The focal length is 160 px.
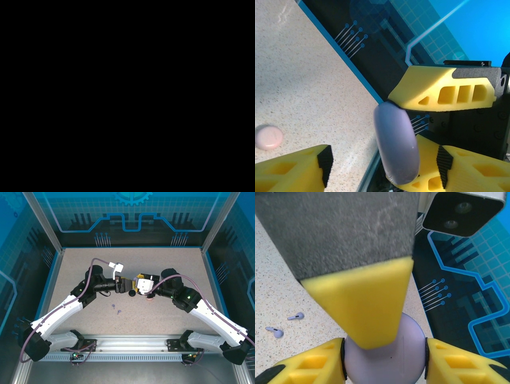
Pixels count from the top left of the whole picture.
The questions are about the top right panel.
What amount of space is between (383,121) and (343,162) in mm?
398

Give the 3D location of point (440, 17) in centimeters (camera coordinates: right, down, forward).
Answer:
(21.4, -28.8, 57.1)

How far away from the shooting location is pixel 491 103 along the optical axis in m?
0.104

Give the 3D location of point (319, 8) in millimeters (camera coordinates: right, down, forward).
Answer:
(-288, -398, 700)

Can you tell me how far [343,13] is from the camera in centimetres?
67.8

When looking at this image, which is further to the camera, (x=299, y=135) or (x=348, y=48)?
(x=348, y=48)

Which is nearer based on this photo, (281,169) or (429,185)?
(281,169)

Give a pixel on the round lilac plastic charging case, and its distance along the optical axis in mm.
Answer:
(396,147), 79 mm

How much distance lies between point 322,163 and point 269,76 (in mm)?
417

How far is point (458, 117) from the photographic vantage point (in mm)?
141

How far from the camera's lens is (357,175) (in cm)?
43.7

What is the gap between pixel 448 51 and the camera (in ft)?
1.989

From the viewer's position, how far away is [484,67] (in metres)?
0.093

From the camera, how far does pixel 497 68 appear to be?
0.093 m

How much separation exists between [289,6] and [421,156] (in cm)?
74.5

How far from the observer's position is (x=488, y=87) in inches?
3.74

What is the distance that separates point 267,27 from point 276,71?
167mm

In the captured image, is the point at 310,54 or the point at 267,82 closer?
the point at 267,82
